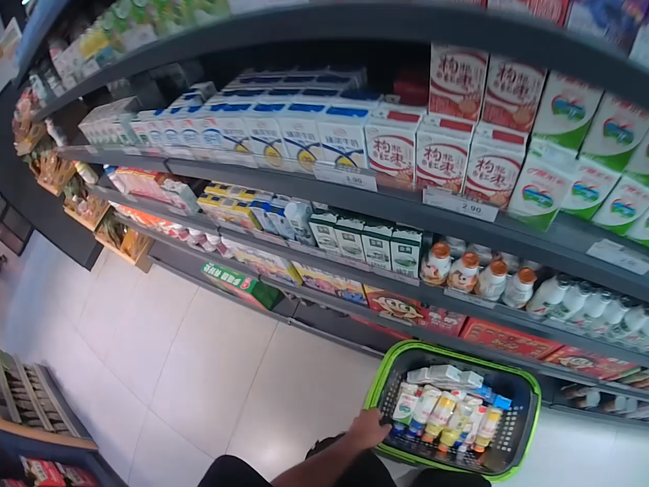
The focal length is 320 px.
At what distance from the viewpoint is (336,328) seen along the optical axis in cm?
135.5

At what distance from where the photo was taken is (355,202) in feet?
2.022

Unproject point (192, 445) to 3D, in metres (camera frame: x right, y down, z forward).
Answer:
(-0.812, 1.062, 1.398)

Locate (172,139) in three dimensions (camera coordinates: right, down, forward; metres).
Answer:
(-0.327, -0.219, 0.587)

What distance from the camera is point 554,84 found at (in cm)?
24.5

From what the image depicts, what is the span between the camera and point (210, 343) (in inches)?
58.07

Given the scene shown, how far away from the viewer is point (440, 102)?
34.4 cm

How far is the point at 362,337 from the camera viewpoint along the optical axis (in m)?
1.321

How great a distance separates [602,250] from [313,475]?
0.573 meters

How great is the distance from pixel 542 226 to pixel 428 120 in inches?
8.17

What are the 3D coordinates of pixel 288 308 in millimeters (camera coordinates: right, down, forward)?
(-170, 293, 1442)

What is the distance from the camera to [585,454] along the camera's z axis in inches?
32.52

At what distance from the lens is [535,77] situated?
0.256m

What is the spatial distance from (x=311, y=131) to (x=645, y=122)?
1.389 ft

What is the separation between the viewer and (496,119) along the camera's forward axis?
0.325 meters

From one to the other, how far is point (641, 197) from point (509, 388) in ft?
2.953
